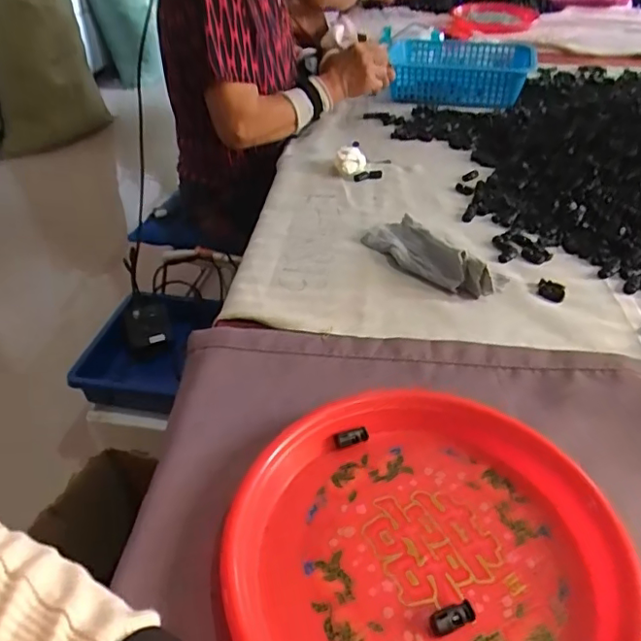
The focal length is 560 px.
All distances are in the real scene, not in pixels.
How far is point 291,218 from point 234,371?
286mm

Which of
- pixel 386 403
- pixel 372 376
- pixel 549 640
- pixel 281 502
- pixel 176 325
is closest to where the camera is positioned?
pixel 549 640

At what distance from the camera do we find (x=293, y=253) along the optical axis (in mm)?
681

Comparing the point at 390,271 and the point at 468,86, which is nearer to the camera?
the point at 390,271

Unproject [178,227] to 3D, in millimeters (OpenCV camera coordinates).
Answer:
(-288, -188, 1125)

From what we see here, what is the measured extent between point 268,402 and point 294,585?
172 millimetres

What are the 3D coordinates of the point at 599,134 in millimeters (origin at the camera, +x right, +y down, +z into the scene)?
(395, -263, 784)

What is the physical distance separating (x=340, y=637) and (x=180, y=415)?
0.24 m

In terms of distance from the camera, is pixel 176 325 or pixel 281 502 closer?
pixel 281 502

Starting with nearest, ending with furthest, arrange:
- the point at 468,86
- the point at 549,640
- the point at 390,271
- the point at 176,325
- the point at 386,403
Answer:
the point at 549,640
the point at 386,403
the point at 390,271
the point at 176,325
the point at 468,86

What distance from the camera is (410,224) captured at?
0.70 metres

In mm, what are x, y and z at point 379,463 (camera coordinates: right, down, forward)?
(46, 112, 433)

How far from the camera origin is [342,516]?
1.316 ft

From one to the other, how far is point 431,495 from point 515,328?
222mm

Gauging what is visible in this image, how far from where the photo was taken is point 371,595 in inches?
13.93

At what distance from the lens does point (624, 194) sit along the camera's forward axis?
2.360 feet

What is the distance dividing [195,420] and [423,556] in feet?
0.73

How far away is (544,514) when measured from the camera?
40.3 centimetres

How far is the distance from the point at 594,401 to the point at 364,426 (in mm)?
202

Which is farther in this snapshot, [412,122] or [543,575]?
[412,122]

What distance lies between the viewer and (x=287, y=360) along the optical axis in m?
0.53

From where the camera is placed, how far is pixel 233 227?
107.2 cm

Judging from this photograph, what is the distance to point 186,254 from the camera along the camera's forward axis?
110.3cm
